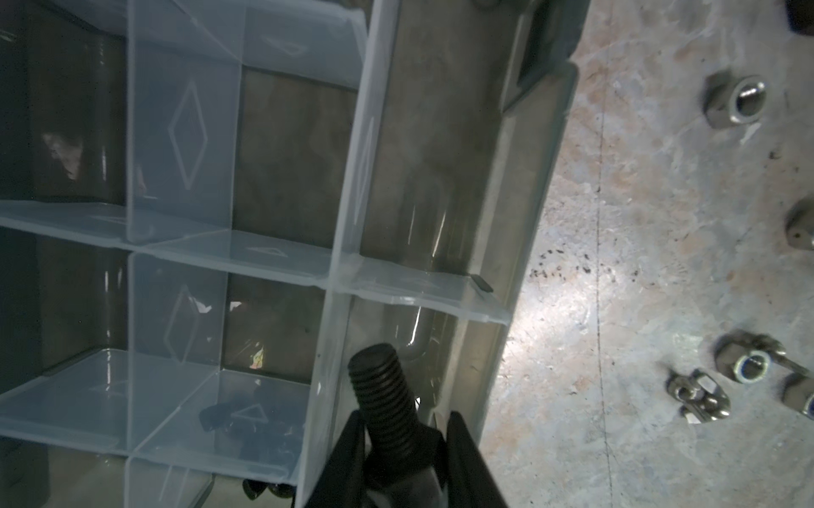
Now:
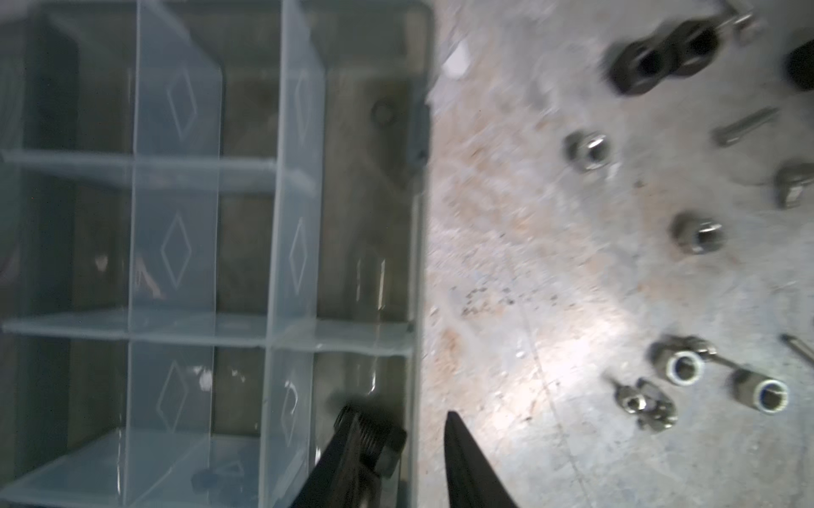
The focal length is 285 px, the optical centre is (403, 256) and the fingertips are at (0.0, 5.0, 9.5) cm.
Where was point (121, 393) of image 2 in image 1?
[107, 308]
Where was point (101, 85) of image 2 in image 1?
out of view
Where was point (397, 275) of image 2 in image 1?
[462, 217]
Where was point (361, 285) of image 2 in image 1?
[414, 223]
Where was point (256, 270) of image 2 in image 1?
[287, 182]
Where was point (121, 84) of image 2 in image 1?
out of view
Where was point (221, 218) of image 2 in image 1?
[244, 102]
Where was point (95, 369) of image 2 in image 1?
[70, 276]
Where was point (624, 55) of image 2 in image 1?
out of view
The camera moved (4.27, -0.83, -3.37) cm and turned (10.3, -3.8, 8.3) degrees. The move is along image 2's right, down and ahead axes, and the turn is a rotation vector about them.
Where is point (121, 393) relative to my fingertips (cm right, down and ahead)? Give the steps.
Match in image 1: (107, 308)
Lens distortion: small
Corrected for the turn = (107, 308) rotated by (-10.3, 3.8, -8.3) degrees = (141, 400)
Shift in x = 141 − 121 = 20 px
Pixels from centre = 141 − 403 = -262 px
Depth = (focal length × move right − pixels from centre × move ahead) / shift = (285 × 4.27 − (-262) × (-3.37)) / 20 = (1216.95 − 882.94) / 20 = 334.01 / 20 = 16.7 cm
Right of the camera ≈ -16.6 cm
Down from the camera ≈ 7.5 cm
From the fingertips = (right, down, depth) − fingertips = (-16.6, 7.5, 16.7) − (0.0, 5.0, 9.5) = (-16.6, 2.5, 7.2) cm
Is that point where the fingertips would close? no
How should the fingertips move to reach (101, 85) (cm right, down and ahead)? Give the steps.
Match in image 1: out of view, so can't triangulate
Depth ≈ 16.4 cm
Right of the camera ≈ -17.4 cm
Down from the camera ≈ -9.3 cm
From the fingertips = (right, down, depth) − fingertips = (-17.4, -9.3, 16.4) − (0.0, 5.0, 9.5) = (-17.4, -14.3, 6.9) cm
Is that point where the fingertips would close? no
